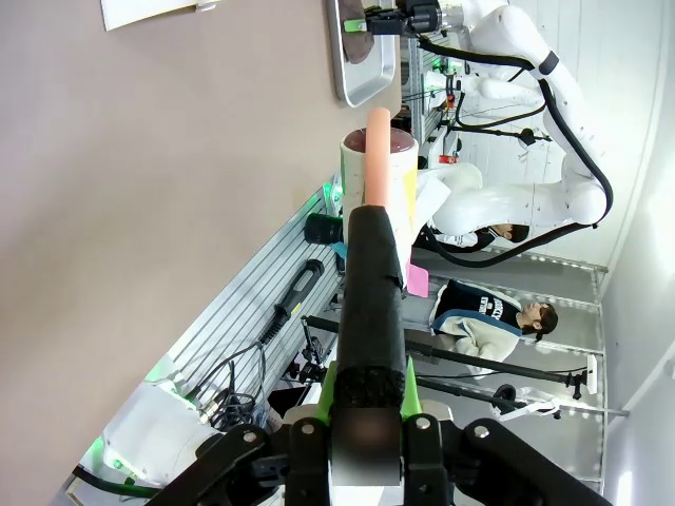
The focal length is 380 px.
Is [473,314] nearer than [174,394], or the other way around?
[174,394]

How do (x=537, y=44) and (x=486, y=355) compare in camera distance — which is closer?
(x=537, y=44)

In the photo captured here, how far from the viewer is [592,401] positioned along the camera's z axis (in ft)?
8.50

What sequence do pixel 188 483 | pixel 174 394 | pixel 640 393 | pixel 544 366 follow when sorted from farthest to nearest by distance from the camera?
pixel 544 366 → pixel 640 393 → pixel 174 394 → pixel 188 483

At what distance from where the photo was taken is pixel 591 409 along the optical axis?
8.107ft

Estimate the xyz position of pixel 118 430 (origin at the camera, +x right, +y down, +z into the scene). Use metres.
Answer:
(-0.335, 0.261, 0.472)

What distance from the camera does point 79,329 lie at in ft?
0.96

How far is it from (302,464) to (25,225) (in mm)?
287

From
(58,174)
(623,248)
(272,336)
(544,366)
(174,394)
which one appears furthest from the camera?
(623,248)

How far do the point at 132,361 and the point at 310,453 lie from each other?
1.137 ft

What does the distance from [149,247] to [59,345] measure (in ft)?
0.45

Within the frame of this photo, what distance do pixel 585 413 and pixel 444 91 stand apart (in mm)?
2718

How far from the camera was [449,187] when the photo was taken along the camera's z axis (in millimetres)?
925

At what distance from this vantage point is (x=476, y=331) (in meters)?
2.37

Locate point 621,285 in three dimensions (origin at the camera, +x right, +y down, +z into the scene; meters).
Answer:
(2.847, 0.267, 3.106)

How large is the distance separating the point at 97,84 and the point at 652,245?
12.212ft

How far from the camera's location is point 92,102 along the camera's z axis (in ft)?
0.85

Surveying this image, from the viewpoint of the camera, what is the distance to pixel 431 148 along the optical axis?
2.11 metres

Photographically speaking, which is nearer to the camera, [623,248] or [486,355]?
[486,355]

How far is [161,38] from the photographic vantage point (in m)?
0.30

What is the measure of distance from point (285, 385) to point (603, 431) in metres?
2.90

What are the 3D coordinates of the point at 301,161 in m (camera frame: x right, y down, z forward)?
(-0.062, -0.157, 0.606)

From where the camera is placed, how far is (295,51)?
51.8 centimetres
